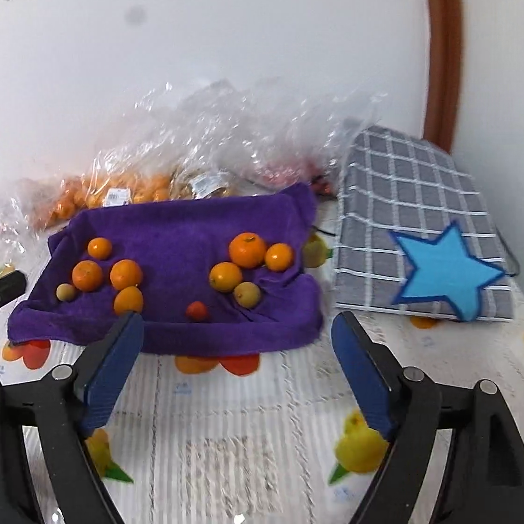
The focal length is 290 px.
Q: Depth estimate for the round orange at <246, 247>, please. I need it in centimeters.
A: Roughly 32.3 cm from the viewpoint.
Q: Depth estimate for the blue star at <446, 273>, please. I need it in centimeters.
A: Roughly 26.7 cm from the viewpoint.
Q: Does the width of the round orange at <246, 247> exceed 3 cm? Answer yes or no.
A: Yes.
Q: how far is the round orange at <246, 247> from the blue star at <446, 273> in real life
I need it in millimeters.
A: It's about 239 mm.
